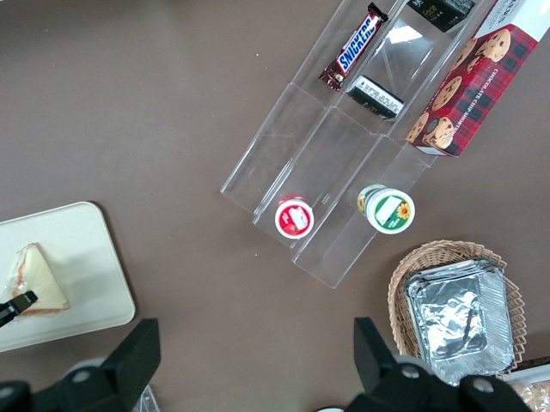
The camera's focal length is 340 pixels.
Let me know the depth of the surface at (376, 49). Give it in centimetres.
It's roughly 48.8 cm from the lens.

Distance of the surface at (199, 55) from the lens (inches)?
That's 22.3 in.

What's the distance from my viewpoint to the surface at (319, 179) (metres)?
The depth is 0.601 m.

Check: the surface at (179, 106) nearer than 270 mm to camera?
no

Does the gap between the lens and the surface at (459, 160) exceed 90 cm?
no

